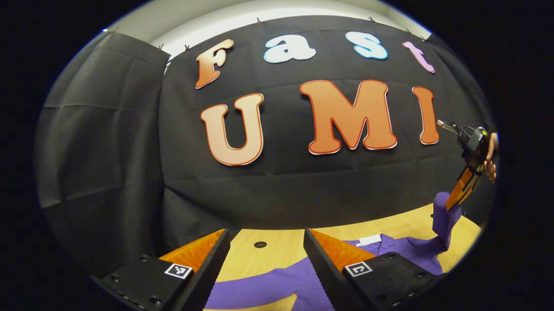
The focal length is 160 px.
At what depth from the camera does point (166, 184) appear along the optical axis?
0.796 meters

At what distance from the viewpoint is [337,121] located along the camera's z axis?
56.8cm

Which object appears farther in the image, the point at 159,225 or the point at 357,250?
the point at 159,225

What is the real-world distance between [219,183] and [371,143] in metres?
0.732

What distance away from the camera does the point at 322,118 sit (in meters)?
0.581

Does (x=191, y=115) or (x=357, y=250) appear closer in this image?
(x=357, y=250)

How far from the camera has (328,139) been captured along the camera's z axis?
587 mm

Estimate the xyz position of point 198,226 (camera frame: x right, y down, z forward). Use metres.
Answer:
(-0.474, 0.485, 0.767)

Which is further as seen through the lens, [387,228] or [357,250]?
[387,228]

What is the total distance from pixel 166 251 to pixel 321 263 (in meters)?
1.063

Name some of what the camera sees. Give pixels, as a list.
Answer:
- wall (100,155)

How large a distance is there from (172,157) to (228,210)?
49.0 cm

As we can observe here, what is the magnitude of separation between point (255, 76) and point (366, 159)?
2.125 ft

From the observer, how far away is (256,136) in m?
0.662

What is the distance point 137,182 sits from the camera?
579mm

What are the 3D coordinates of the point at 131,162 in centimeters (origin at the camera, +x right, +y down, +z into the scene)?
(-76.9, 2.7, 56.0)

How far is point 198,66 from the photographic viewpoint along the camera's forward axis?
0.746 meters

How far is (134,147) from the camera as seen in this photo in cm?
58.3
